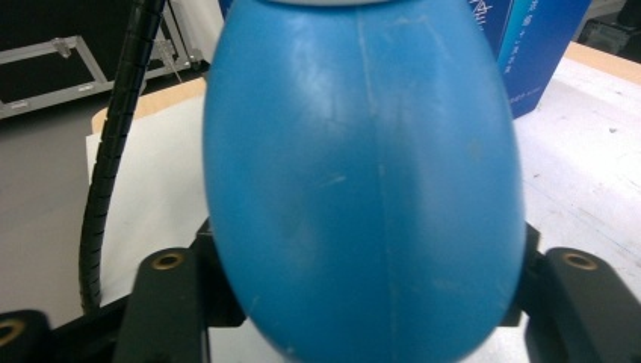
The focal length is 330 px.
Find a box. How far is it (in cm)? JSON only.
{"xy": [528, 26], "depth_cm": 22.0}
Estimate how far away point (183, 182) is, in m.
0.272
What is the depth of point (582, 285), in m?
0.064
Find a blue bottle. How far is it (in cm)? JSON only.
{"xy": [363, 177], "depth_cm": 5.5}
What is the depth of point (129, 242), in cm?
23.3
